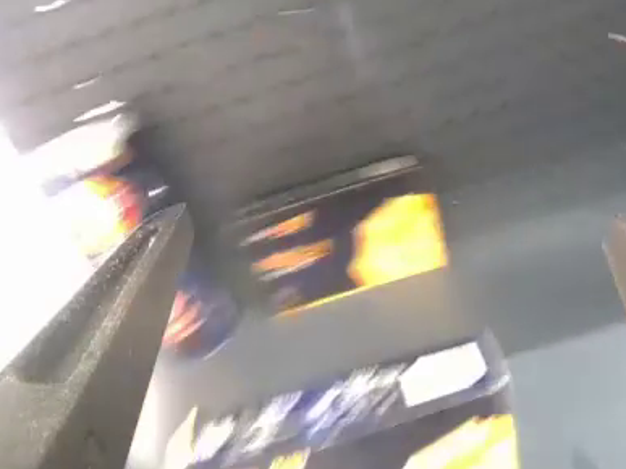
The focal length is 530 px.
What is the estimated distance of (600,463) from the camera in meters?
0.289

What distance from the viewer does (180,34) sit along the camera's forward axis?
0.399 m

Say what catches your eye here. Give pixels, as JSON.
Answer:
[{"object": "blurred biscuit boxes", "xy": [356, 430]}]

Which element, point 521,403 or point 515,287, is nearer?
point 521,403

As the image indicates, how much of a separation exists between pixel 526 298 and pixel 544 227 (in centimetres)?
9.6

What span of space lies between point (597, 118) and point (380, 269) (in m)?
0.232

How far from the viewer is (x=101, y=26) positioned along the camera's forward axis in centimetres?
39.4

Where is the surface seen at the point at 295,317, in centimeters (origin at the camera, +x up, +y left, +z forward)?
(-7.3, 1.5, 45.9)

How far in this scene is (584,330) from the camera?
366 mm

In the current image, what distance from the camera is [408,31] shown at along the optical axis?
0.406m

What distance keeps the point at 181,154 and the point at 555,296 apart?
31.9cm

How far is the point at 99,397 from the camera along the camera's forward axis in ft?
0.265

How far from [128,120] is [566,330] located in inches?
14.48

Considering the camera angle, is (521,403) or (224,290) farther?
(224,290)

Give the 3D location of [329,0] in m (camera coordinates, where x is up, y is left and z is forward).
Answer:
(0.170, -0.013, 0.394)

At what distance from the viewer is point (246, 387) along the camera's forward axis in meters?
0.414

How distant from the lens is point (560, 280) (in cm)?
41.3
